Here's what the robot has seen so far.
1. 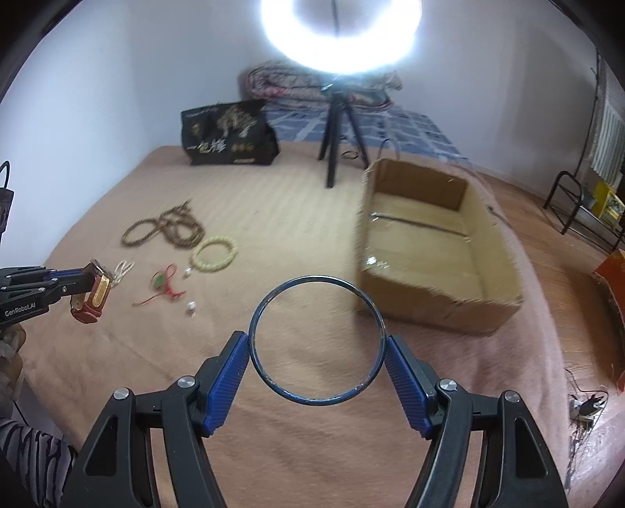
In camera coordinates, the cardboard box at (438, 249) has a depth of 29 cm.
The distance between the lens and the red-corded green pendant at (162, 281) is 25 cm.
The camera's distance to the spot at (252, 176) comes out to 44 cm.
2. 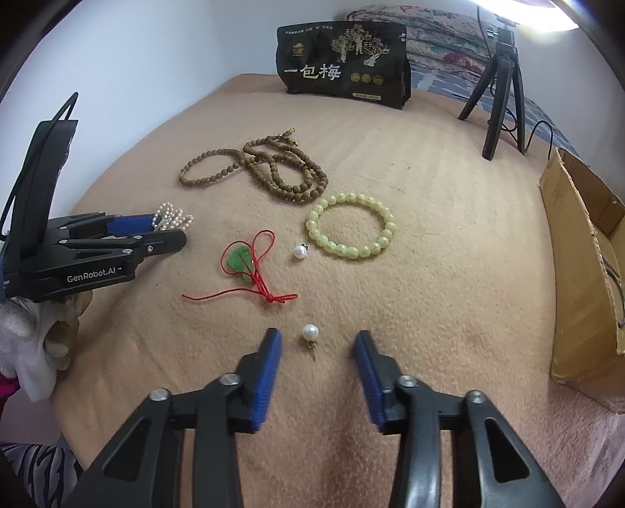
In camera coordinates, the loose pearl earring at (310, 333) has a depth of 12 cm.
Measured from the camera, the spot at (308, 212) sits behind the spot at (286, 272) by 3 cm.
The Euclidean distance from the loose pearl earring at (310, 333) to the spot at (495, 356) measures 11 cm.
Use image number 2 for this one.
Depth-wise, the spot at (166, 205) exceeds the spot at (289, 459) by 11 cm.
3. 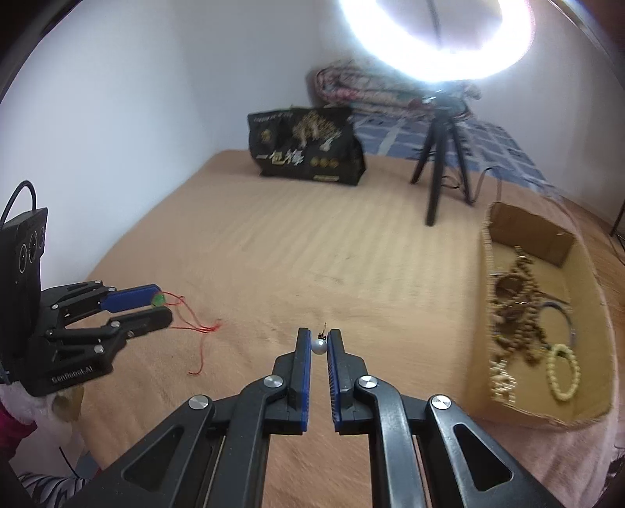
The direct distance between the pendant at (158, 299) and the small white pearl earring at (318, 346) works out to 14 cm.
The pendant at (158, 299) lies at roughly 17 cm from the camera.
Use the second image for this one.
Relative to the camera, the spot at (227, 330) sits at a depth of 13 cm.
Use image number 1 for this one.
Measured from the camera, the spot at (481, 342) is 20 cm away.
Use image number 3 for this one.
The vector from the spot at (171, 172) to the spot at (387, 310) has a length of 62 cm.
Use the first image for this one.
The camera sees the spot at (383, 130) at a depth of 77 cm.
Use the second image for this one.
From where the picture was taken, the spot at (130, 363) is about 12 cm away.
